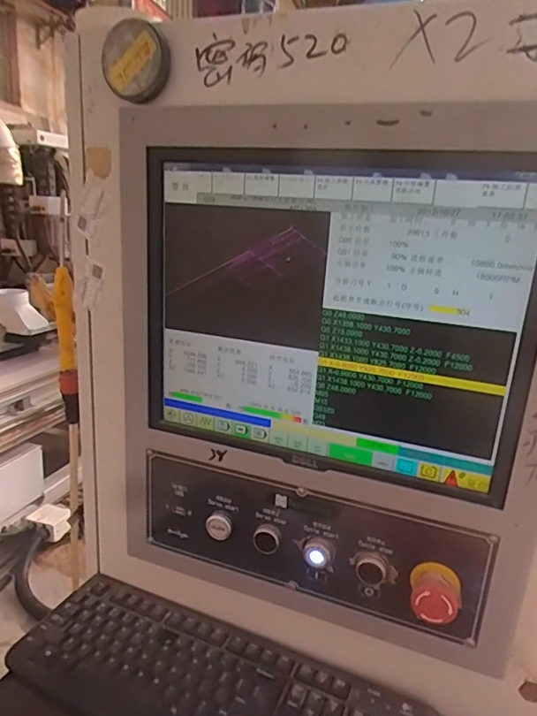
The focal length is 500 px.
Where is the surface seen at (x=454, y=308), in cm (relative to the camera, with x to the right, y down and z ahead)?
(15.7, -4.1, 41.9)

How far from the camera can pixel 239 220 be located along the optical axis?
1.521ft

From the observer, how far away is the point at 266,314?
47.9cm

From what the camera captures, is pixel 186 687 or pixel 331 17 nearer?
pixel 331 17

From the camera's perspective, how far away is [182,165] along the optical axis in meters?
0.471

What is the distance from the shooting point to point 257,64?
43.3 centimetres

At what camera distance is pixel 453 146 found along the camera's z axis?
1.263 ft

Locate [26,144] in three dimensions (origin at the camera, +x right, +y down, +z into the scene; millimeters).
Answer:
(-967, -854, 1989)

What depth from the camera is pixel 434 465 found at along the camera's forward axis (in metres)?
0.460

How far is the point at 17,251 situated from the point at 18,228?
0.143m

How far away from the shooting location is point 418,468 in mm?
466

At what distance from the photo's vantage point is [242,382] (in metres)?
0.514

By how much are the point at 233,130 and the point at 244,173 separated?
1.46 inches

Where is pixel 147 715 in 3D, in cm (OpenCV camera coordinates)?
(-11.8, 34.9, 48.6)

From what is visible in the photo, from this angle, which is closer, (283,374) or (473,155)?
(473,155)

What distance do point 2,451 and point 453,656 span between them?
6.735 ft

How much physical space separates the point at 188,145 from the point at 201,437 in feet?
0.963

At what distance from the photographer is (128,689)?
50.9 centimetres

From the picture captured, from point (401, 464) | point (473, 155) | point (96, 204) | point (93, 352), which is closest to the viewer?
point (473, 155)

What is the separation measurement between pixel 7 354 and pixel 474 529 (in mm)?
2321

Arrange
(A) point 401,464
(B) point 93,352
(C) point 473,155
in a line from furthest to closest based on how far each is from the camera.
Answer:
(B) point 93,352 > (A) point 401,464 > (C) point 473,155

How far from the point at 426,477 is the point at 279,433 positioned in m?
0.147

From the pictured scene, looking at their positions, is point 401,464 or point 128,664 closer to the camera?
point 401,464
